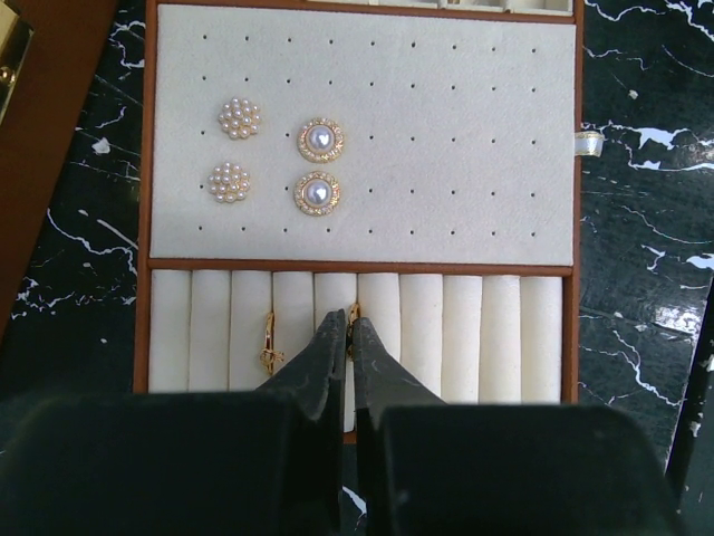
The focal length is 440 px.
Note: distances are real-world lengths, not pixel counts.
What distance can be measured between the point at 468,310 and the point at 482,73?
8.4 centimetres

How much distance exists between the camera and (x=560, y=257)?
0.155 m

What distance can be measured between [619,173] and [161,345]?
193mm

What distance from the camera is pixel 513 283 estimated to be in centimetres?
15.6

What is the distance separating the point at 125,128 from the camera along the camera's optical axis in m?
0.169

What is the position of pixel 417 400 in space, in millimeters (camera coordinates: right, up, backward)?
(11, -24, -81)

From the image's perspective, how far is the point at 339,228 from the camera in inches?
5.93

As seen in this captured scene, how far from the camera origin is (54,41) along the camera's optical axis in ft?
0.464

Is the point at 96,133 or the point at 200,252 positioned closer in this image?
the point at 200,252

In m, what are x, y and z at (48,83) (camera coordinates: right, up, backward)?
(-0.104, 0.063, -0.145)

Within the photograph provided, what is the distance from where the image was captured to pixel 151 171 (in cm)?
14.7

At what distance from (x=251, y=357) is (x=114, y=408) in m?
0.120

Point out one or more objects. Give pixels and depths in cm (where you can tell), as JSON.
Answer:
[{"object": "small gold ring", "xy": [355, 316]}, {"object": "removed brown tray", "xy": [363, 267], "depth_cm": 15.1}]

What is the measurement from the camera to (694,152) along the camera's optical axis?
0.184 metres

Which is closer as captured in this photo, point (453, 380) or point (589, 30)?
point (453, 380)

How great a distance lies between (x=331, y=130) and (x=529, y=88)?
2.83 inches

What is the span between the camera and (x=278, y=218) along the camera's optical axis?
149mm
